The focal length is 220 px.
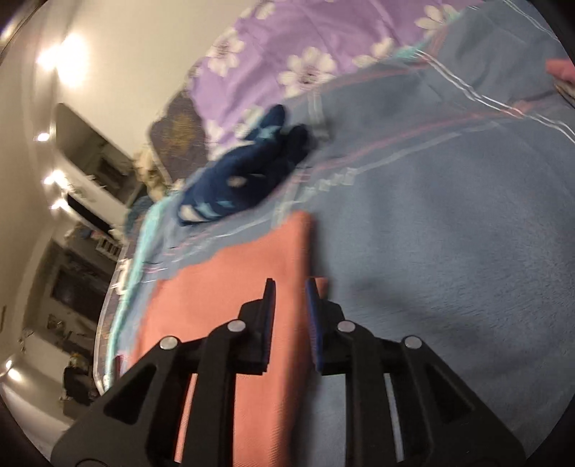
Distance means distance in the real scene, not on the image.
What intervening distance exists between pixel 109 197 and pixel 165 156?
82.45 inches

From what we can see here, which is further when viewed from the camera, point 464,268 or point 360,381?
point 464,268

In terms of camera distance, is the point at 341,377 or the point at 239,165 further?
the point at 239,165

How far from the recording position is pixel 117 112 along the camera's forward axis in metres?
1.19

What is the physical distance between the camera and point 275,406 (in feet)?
0.39

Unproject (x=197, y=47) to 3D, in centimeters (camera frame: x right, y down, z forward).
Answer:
(-48.7, -97.4, 81.8)

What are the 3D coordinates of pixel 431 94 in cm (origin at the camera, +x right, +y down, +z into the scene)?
(27.6, -25.6, 30.1)

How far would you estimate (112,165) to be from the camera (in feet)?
10.31

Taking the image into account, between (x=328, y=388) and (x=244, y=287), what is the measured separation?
0.14m

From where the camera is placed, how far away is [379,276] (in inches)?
5.21

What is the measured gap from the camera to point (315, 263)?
0.583ft

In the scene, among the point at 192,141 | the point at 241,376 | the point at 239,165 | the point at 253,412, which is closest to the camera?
the point at 253,412

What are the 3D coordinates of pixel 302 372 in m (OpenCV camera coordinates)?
(0.011, 0.101, 0.130)

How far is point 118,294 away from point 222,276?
0.87 m

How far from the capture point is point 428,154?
0.15 metres

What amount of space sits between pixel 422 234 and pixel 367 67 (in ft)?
1.79

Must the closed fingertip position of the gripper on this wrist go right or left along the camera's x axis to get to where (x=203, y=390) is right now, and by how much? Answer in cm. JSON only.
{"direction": "left", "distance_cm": 2.4}

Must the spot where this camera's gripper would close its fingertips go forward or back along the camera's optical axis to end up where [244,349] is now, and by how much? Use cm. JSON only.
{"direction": "back", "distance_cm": 6.2}

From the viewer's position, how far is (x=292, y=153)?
358 mm

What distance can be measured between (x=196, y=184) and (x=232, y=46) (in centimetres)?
81.7

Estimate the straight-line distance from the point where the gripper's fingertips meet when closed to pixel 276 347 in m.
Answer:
0.06

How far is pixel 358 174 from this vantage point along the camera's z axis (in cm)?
20.4

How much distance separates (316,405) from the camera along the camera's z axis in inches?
4.31

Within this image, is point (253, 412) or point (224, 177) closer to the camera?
point (253, 412)

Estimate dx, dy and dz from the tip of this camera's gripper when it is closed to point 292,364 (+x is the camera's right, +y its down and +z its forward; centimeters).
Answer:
(0.3, 5.9, 0.5)

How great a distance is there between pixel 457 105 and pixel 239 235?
403 mm

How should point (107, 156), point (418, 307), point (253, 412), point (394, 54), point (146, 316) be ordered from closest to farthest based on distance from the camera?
point (418, 307), point (253, 412), point (146, 316), point (394, 54), point (107, 156)
